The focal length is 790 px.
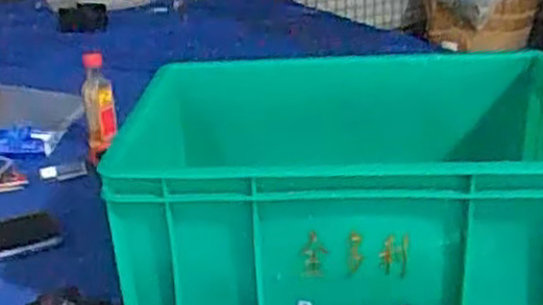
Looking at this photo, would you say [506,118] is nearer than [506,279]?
No

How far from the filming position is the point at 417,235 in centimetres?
60.7

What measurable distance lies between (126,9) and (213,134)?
3.297ft

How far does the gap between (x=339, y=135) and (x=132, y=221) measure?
0.302 metres

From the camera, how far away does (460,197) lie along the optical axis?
0.588 metres

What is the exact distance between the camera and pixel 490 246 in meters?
0.605

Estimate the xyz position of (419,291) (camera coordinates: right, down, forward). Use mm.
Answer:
(117, 110, 626)

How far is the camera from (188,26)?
5.652ft

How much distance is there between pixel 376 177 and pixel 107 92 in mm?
520

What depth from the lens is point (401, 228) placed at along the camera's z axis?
60.3 cm

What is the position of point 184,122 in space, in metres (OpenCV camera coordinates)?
(-0.088, -0.031, 0.806)

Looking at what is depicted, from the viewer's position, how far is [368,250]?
61.3 cm

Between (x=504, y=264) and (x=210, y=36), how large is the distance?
1.194 meters

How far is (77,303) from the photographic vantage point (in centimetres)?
65.2

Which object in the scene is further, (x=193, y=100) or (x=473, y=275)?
(x=193, y=100)

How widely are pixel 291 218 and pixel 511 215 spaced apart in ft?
0.533

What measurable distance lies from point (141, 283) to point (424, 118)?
0.367 metres

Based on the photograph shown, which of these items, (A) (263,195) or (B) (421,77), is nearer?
(A) (263,195)

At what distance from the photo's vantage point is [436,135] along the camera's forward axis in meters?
0.846

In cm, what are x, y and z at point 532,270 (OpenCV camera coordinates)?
(19.9, 9.0, 61.2)

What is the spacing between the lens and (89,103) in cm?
101.3
